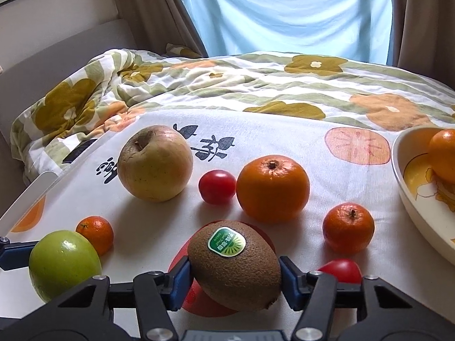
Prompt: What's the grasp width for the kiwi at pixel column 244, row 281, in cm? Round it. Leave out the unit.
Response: 4

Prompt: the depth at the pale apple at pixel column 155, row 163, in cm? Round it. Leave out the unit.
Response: 20

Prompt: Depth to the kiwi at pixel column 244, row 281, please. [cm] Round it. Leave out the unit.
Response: 12

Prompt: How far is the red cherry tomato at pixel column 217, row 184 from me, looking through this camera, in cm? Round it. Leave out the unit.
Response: 22

